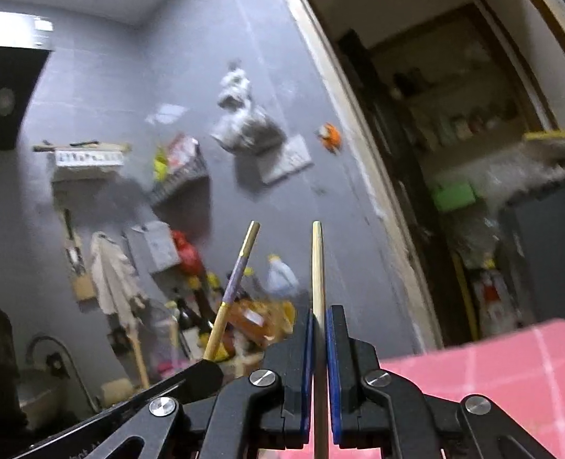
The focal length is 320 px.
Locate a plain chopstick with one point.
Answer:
(317,269)

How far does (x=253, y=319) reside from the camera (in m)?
0.884

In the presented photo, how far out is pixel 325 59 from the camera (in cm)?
82.9

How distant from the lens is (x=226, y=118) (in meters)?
0.935

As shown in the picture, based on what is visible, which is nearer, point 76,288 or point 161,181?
point 76,288

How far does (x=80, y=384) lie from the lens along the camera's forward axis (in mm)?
682

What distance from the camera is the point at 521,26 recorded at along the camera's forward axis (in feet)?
3.374

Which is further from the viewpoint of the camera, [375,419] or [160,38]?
[160,38]

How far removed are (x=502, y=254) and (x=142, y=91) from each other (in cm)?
191.9

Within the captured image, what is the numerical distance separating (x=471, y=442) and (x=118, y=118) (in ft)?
4.486

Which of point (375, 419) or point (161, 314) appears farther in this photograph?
point (161, 314)

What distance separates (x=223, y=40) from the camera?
1.010 metres

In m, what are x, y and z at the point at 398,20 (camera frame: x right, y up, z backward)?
(0.723, 1.376, -1.686)

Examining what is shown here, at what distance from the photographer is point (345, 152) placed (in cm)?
83.2

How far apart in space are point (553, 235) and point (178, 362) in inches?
53.25

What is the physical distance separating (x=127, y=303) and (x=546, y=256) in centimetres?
139.0

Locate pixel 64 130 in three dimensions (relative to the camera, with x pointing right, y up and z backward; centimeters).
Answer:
(-78.0, 34.5, -90.8)

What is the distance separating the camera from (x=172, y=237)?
1095 mm
